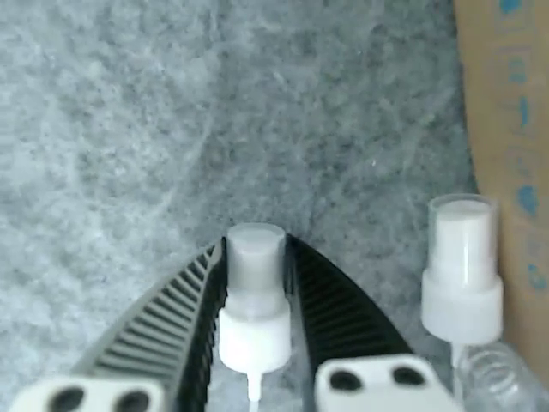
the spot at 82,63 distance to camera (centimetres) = 11.8
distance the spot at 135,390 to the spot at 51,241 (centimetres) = 8.0
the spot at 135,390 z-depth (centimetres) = 7.2
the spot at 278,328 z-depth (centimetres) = 11.9
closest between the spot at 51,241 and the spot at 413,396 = spot at 413,396
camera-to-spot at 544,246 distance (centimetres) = 9.2
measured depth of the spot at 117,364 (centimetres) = 8.1
